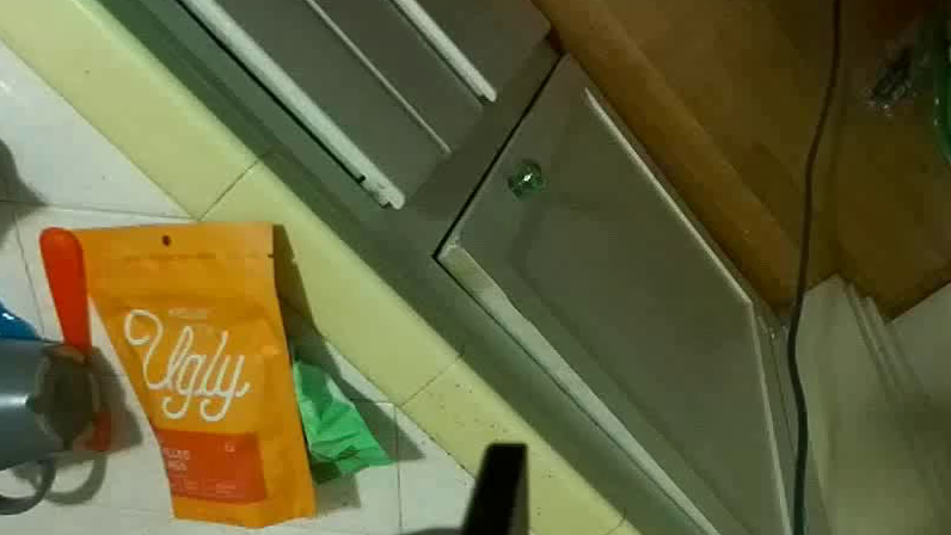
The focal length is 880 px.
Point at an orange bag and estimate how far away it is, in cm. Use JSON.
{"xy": [183, 277], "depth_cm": 49.2}
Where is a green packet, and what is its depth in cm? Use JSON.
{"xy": [342, 444], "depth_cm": 51.3}
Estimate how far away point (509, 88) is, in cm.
96.0
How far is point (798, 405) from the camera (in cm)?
116.2
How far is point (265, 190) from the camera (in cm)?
47.5
